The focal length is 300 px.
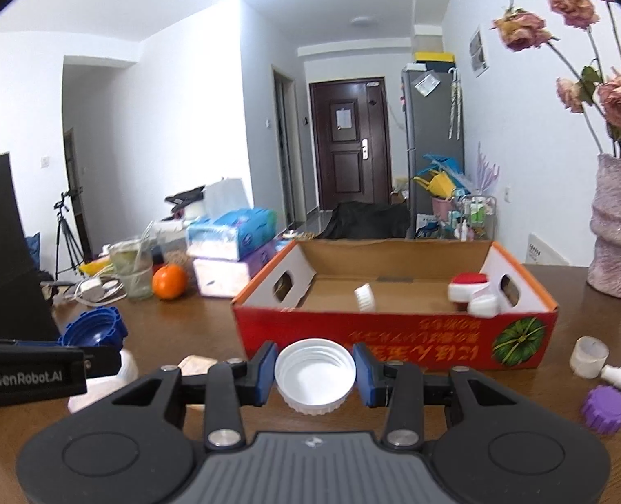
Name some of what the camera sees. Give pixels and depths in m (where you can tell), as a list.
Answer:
- translucent cup (588,356)
- purple cap (603,408)
- white threaded cap (314,374): 0.126 m

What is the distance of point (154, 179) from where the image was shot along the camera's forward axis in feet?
9.813

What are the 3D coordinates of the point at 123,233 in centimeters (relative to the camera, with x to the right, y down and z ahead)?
(-240.0, -28.8, 338.4)

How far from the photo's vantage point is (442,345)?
25.3cm

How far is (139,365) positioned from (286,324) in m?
0.202

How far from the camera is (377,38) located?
3.531m

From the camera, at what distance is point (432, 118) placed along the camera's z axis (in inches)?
100.48

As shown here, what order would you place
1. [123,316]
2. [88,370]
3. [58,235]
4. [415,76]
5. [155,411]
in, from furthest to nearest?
[415,76], [58,235], [123,316], [88,370], [155,411]

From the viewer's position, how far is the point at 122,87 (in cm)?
272.5

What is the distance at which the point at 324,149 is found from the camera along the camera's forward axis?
4594 mm

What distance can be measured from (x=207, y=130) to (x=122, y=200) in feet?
5.020

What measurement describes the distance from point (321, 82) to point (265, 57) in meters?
1.551

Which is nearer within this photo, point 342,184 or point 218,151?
point 218,151

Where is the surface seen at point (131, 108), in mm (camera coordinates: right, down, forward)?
(-2061, -1704, 2791)

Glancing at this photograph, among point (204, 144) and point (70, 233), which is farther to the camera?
point (204, 144)

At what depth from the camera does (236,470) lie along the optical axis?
43 mm

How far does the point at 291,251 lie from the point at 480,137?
2237 mm

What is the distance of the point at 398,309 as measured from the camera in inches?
15.44
